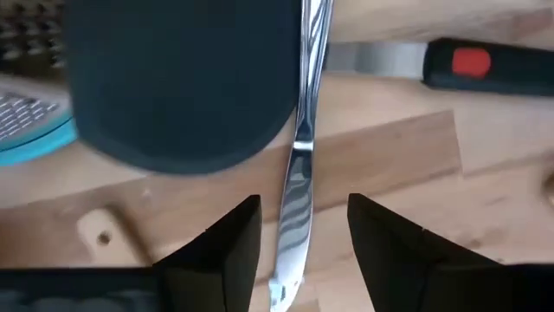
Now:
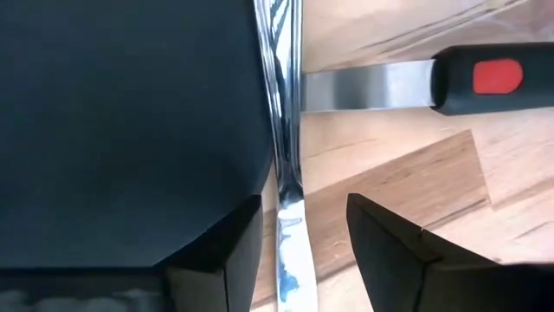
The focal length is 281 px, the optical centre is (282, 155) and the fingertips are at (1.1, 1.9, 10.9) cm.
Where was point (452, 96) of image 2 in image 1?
[435, 72]
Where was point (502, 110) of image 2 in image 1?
[474, 90]
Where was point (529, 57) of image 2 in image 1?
[497, 51]
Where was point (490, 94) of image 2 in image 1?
[464, 75]
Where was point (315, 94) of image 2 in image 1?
[338, 60]
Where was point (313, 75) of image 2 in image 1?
[336, 47]
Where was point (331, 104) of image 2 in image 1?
[352, 67]
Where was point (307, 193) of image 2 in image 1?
[318, 137]
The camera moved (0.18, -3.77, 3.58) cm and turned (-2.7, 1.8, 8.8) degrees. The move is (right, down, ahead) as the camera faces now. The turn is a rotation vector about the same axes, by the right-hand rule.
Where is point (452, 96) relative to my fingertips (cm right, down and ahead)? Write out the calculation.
Same point in image 1: (435, 72)
Lens distortion: small
Without the rotation = (435, 72) rotated by (2.7, -1.8, -8.8) degrees = (411, 37)
Parallax in y = 37 - 96 = -59 px
Pixels from centre = 37 - 155 = -118 px
Depth = (focal length · move down - pixels from centre · move ahead) / parallax = (281 · (-3.77) - (-118) · 3.58) / (-59) = (-1059.37 - (-422.44)) / (-59) = -636.93 / (-59) = 10.8 cm
Right of the camera = (x - centre x) · depth / focal length = (452 - 282) · 10.8 / 281 = 6.5 cm
Down from the camera = (y - centre y) · depth / focal length = (96 - 155) · 10.8 / 281 = -2.3 cm
Offset = (right, down, depth) - fingertips = (6.5, -2.3, 10.8) - (1.1, 1.9, 10.9) = (5.4, -4.2, -0.1) cm
Would closing now pinch that exact spot? no
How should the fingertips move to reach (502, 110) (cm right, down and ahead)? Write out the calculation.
Same point in image 1: (474, 90)
Lens distortion: small
Without the rotation = (474, 90) rotated by (2.7, -1.8, -8.8) degrees = (451, 49)
Parallax in y = 49 - 110 = -61 px
Pixels from centre = 49 - 155 = -106 px
Depth = (focal length · move down - pixels from centre · move ahead) / parallax = (281 · (-3.77) - (-106) · 3.58) / (-61) = (-1059.37 - (-379.48)) / (-61) = -679.89 / (-61) = 11.1 cm
Right of the camera = (x - centre x) · depth / focal length = (502 - 282) · 11.1 / 281 = 8.7 cm
Down from the camera = (y - centre y) · depth / focal length = (110 - 155) · 11.1 / 281 = -1.8 cm
Offset = (right, down, depth) - fingertips = (8.7, -1.8, 11.1) - (1.1, 1.9, 10.9) = (7.6, -3.7, 0.2) cm
Would closing now pinch that exact spot? no
